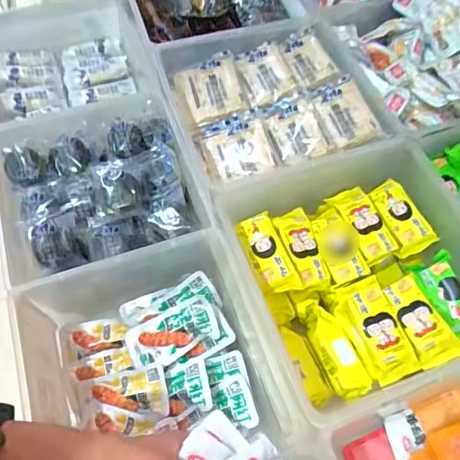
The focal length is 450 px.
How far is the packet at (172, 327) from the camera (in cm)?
65.1
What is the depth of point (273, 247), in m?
0.562
